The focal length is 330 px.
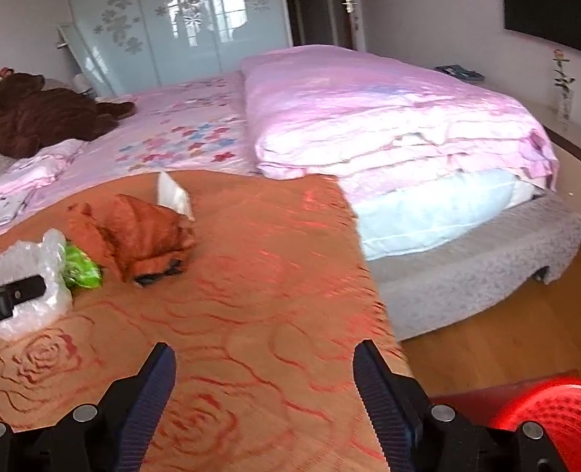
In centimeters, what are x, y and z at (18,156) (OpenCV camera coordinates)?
(-116.3, -38.5, 105.3)

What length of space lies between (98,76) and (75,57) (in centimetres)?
43.3

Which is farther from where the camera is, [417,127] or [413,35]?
[413,35]

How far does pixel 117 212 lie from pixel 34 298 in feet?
0.316

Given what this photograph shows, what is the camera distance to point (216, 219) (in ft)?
1.090

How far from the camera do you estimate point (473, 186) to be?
71.7 centimetres

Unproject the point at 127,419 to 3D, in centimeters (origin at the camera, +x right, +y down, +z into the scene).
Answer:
(-4.0, 4.5, 6.6)

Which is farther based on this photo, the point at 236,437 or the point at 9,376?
the point at 9,376

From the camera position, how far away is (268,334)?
0.214m

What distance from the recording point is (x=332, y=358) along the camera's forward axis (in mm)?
194

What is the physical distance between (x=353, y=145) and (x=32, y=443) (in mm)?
674

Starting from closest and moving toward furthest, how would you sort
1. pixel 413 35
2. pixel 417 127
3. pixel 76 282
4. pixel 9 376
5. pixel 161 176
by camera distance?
pixel 9 376, pixel 76 282, pixel 161 176, pixel 417 127, pixel 413 35

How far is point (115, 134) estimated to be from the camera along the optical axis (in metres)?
1.252

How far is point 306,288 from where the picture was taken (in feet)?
0.803

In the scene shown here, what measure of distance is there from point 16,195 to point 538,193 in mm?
1733

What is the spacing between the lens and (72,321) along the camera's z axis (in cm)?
23.0

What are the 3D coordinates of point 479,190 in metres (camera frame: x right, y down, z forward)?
(0.468, -0.122, 0.722)

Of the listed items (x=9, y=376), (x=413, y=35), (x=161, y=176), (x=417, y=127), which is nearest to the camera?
(x=9, y=376)

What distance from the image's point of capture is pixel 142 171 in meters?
0.836

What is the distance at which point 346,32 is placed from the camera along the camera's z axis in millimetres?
3233

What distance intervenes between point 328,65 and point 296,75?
0.240 meters

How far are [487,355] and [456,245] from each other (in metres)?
0.335

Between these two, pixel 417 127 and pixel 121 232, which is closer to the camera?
pixel 121 232
